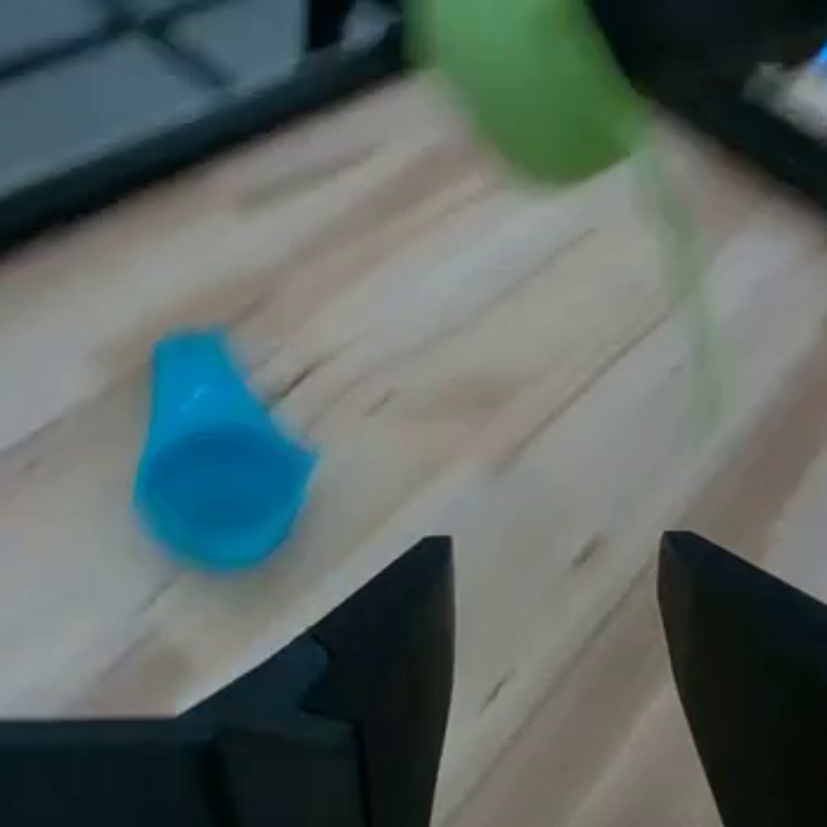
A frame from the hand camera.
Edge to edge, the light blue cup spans 7 cm.
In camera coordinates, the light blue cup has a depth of 31 cm.
